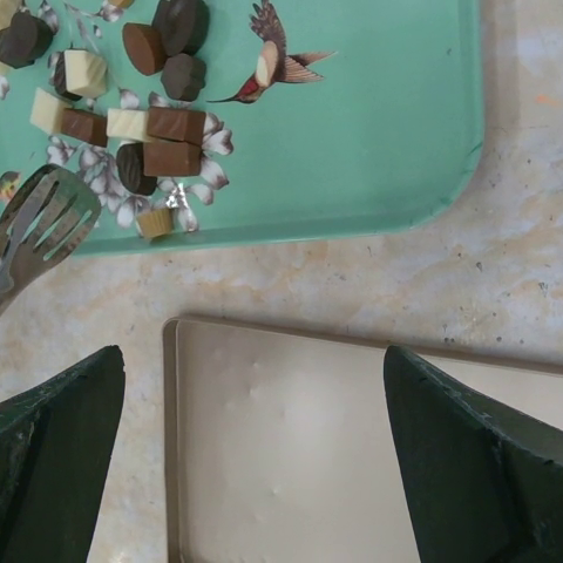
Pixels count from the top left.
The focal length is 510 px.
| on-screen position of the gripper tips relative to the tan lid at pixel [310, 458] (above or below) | Above. |
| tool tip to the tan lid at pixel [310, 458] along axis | 4 centimetres. |
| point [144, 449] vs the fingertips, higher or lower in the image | Lower. |
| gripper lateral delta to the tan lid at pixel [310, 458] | Right by 3 centimetres. |
